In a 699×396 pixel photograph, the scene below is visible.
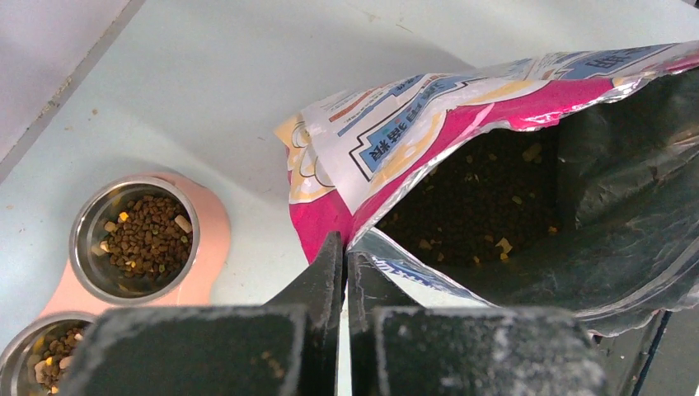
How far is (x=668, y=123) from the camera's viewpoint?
210 millimetres

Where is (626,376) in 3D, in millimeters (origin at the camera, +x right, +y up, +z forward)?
(320, -207, 408)

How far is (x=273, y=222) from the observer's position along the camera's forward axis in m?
0.426

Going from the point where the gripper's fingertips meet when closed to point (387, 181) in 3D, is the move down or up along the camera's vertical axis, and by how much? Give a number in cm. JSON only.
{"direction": "up", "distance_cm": 2.5}

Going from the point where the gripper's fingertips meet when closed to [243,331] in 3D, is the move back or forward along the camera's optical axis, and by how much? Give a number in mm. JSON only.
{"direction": "back", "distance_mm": 117}

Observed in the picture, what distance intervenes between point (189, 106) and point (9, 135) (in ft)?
0.699

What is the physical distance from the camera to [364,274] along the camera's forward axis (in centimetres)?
9.8

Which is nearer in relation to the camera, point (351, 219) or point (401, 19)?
point (351, 219)

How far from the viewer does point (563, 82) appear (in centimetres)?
14.2

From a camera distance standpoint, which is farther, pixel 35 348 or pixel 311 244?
pixel 35 348

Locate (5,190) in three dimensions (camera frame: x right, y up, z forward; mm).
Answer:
(-417, 9, 422)

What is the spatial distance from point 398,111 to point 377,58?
31.0 centimetres

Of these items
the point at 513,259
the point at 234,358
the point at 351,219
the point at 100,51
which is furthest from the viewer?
the point at 100,51

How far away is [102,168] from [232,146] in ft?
0.525

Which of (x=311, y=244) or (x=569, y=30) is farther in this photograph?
(x=569, y=30)

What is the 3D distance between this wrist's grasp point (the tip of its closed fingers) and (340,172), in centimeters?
3.5

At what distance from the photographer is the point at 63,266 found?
0.409m

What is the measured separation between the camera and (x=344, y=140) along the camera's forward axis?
0.190m

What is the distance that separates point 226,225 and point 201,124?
0.134 m

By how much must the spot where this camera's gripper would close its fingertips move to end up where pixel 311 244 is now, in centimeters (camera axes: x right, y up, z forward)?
(-1.6, -0.3, 1.0)

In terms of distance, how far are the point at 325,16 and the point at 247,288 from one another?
0.363 m

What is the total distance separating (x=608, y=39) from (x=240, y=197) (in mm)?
537

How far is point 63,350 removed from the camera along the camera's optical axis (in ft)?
1.186

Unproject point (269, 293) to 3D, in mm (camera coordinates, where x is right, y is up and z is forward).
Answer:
(-97, -110, 413)

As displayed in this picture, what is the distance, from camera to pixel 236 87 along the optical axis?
17.80 inches

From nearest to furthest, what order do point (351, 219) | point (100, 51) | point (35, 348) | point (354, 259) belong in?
point (354, 259), point (351, 219), point (35, 348), point (100, 51)

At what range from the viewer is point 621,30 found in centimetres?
48.5
